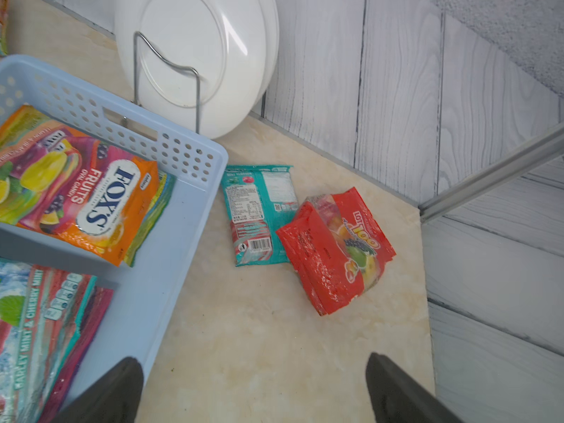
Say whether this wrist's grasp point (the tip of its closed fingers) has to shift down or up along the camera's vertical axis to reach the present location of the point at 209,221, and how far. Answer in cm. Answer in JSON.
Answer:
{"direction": "up", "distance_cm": 4.1}

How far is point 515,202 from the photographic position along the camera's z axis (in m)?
0.47

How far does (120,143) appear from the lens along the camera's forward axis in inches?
11.86

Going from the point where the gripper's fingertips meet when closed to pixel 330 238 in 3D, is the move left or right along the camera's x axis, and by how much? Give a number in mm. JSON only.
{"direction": "right", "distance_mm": 75}

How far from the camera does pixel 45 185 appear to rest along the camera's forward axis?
0.23m

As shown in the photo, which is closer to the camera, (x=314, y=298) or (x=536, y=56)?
(x=314, y=298)

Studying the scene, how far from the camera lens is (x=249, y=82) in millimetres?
288

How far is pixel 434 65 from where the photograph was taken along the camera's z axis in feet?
1.24

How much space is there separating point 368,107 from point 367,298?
0.30 m

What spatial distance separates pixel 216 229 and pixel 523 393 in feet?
1.57

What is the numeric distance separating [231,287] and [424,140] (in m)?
0.41

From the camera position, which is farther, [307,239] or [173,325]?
[307,239]

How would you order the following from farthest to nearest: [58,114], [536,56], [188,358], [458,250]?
1. [458,250]
2. [536,56]
3. [58,114]
4. [188,358]

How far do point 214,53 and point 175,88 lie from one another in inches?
2.55

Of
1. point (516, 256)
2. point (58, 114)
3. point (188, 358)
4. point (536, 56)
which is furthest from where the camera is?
point (516, 256)

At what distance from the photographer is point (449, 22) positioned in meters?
0.34

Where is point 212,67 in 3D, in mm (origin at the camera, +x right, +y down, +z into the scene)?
(-82, -156, 278)

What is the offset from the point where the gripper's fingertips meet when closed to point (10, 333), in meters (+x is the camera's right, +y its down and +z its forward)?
(-0.208, 0.035, 0.070)

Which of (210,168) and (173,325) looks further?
(210,168)

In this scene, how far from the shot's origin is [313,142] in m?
0.52

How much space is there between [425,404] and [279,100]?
0.47 meters

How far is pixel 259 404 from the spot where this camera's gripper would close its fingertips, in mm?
232

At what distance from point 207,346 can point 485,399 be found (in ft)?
1.41

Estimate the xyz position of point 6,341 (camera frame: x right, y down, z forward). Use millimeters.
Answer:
(-219, 96, 158)

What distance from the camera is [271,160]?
1.469ft

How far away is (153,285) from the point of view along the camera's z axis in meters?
0.27

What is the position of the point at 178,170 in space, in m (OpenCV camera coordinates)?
(-0.149, -0.054, 0.327)
